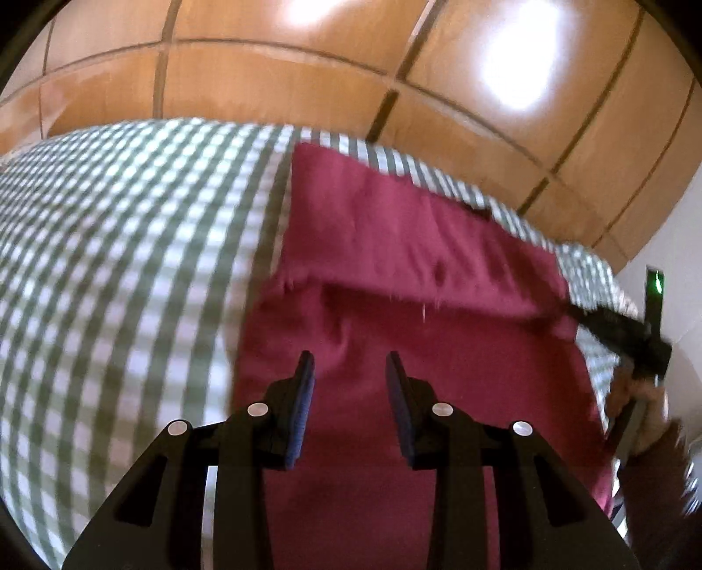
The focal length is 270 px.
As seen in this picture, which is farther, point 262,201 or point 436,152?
point 436,152

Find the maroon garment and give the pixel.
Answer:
(417, 281)

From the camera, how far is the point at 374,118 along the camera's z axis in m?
0.342

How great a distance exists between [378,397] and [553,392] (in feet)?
0.740

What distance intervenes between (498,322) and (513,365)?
0.160 feet

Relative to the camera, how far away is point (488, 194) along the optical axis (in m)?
0.459

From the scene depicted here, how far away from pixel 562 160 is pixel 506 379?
49.0cm

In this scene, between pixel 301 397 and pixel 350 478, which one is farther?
pixel 350 478

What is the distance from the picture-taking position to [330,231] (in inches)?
8.45

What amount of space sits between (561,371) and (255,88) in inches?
21.47

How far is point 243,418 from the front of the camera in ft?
0.235

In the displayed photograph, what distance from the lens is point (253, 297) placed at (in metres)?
0.177

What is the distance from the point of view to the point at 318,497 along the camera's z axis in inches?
4.65

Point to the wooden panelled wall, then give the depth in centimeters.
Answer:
(272, 79), 27.1 centimeters

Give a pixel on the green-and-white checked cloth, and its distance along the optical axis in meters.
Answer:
[132,246], 0.160 meters

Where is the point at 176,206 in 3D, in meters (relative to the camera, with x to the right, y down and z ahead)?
(-0.156, -0.078, 0.197)

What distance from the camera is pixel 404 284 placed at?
222mm

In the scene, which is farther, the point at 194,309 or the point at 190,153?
the point at 190,153

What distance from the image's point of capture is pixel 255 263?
0.634 feet

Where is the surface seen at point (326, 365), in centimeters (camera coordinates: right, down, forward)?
(-1.5, 4.5, 16.7)
